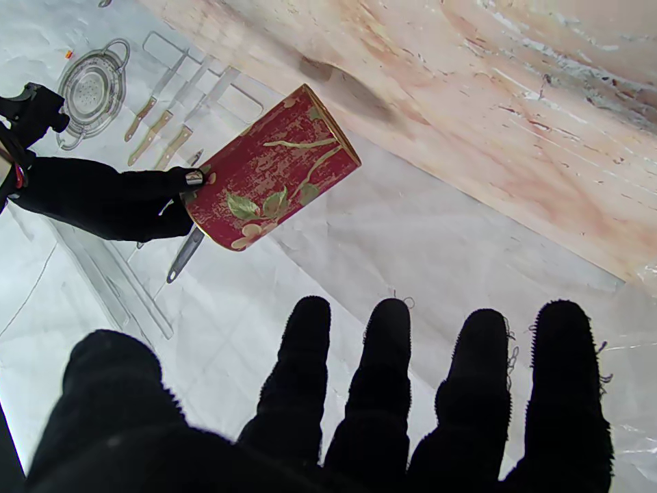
Q1. How far is point <296, 116> from where the picture was taken? (in cm) Just the number.
A1. 36.0

Q2. Determine whether point <613, 342> or point <559, 81> is closer to the camera.
A2. point <559, 81>

Q3. Between point <36, 67> and point <246, 155>, which is at greater depth?
A3. point <36, 67>

Q4. Point <567, 116> — depth? (in cm) Just the number.
A4. 18.8

Q5. Tell me the distance from the viewpoint to point <591, 114>. (in cm) Just the number.
A5. 17.4

Q6. How distant is point <36, 67> from point <296, 116>? (in cm) Just the number.
A6. 125.0

Q7. Point <559, 81> from point <613, 342>, distance? (in cm) Just the number.
A7. 37.6

